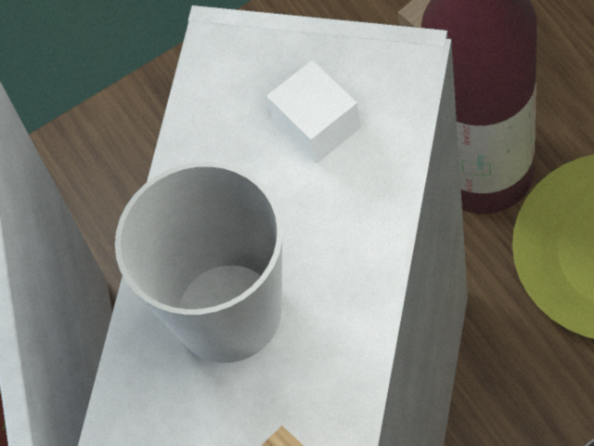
<question>Is it pixel (169, 277) or pixel (99, 275) that's closer to the camera?
[1] pixel (99, 275)
[2] pixel (169, 277)</question>
<answer>[2] pixel (169, 277)</answer>
<question>What distance is the cup near (206, 257) from the camera at?
[1] 45.9 centimetres
[2] 97.2 centimetres</question>
<answer>[2] 97.2 centimetres</answer>
<question>Where along the depth axis is the block near (314, 111), counting from the camera?
[1] 54.2 centimetres
[2] 181.8 centimetres
[3] 29.6 centimetres
[4] 99.3 centimetres</question>
<answer>[4] 99.3 centimetres</answer>
<question>For the log: distance between the cup near (206, 257) and the block near (314, 111)?
[1] 11.1 centimetres
[2] 18.9 centimetres</question>
<answer>[1] 11.1 centimetres</answer>
<question>How far away from the viewer does pixel (266, 309) sit?
[1] 43.7 centimetres
[2] 90.9 centimetres</question>
<answer>[2] 90.9 centimetres</answer>
